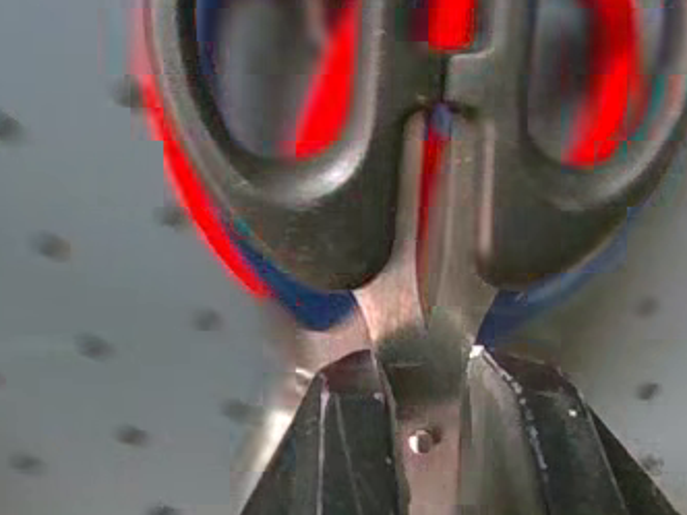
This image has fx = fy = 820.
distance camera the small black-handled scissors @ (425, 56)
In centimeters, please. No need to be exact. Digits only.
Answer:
8
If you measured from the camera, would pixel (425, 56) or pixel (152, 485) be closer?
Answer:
pixel (425, 56)
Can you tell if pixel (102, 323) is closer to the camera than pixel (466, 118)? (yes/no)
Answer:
No
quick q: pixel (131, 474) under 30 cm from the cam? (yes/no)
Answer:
Yes
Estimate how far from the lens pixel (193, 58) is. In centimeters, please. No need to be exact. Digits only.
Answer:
8
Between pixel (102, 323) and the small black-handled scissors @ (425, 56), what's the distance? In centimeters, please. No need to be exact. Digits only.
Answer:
11
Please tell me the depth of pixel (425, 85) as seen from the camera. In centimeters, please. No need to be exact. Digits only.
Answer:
8
